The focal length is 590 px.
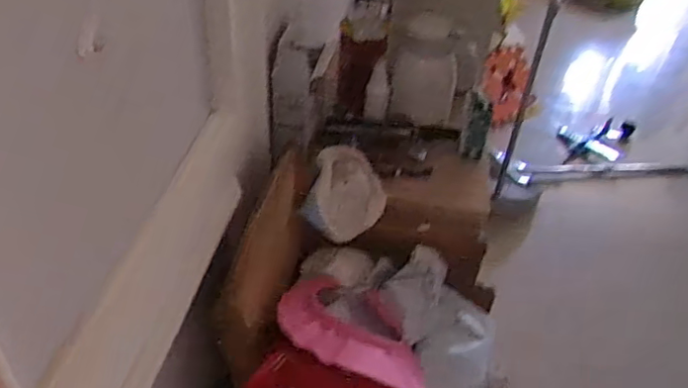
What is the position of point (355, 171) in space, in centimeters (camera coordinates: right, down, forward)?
(2.1, -4.0, 107.6)

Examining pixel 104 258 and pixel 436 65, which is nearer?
pixel 104 258

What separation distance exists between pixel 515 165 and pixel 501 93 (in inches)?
19.52

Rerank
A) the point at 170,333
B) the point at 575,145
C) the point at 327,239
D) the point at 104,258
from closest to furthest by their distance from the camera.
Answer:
1. the point at 104,258
2. the point at 170,333
3. the point at 327,239
4. the point at 575,145

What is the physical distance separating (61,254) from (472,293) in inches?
31.56

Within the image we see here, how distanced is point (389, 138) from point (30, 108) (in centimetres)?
86.2

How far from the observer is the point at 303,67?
102.6 centimetres

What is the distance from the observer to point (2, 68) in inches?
17.28

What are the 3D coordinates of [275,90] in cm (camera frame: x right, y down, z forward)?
(-11.9, -17.9, 102.8)

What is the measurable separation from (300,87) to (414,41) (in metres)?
0.29

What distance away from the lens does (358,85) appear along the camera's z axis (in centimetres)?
124.4

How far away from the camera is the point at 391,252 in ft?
3.51

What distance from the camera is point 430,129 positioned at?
1216 mm

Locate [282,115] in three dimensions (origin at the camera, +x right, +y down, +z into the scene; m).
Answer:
(-0.107, -0.136, 1.028)

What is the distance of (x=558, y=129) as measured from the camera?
2.69m

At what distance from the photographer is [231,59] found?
2.487 ft

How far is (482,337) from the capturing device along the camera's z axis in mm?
1056

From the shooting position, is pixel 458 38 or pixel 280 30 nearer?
pixel 280 30

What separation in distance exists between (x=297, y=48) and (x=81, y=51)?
0.61 m

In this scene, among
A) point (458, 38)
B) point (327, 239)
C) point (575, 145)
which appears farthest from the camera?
point (575, 145)

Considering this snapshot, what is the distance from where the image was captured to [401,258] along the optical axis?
106.0cm

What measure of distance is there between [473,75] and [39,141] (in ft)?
2.89

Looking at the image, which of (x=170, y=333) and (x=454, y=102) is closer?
(x=170, y=333)
